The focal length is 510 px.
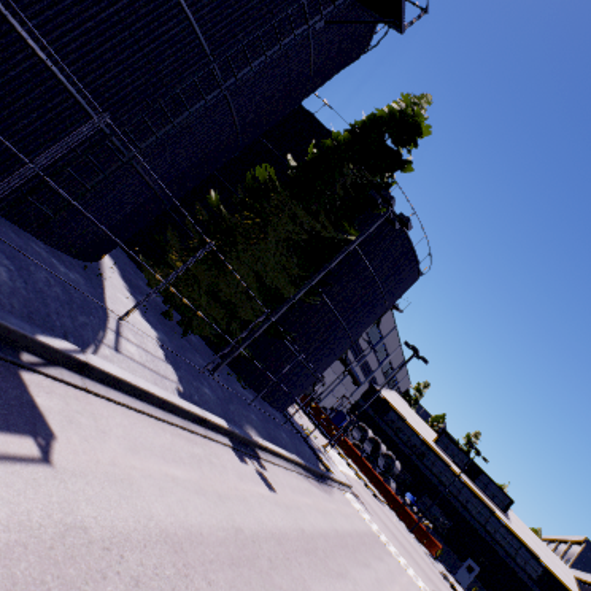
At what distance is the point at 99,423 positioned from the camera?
8669mm

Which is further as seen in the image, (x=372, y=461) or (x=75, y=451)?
(x=372, y=461)

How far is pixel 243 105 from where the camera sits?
1465cm

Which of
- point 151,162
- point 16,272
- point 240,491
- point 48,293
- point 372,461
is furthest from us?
point 372,461

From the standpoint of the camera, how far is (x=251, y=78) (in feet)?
45.4

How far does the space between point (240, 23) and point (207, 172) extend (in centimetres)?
611

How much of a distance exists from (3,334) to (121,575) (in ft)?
11.8

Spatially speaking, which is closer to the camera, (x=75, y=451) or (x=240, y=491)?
(x=75, y=451)

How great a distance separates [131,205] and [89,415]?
7963mm

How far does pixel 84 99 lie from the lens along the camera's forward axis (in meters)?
11.3

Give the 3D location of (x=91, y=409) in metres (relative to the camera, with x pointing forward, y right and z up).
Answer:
(8.81, -3.13, -1.68)

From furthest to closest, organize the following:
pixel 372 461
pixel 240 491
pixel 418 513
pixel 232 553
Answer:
pixel 372 461
pixel 418 513
pixel 240 491
pixel 232 553

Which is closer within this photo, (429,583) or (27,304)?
(27,304)

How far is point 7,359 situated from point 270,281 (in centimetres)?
1695

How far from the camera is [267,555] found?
10.9m

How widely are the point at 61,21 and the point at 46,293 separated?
5.47 meters

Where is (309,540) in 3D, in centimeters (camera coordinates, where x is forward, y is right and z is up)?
(1470, 49, -631)

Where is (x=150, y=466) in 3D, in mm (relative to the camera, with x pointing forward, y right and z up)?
(9138, -2277, -2659)

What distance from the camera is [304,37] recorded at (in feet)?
45.6

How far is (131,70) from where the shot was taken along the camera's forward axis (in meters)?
11.4

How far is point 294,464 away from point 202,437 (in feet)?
31.3

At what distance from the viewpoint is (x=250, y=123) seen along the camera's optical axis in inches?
626

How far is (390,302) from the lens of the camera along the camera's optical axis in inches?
1289
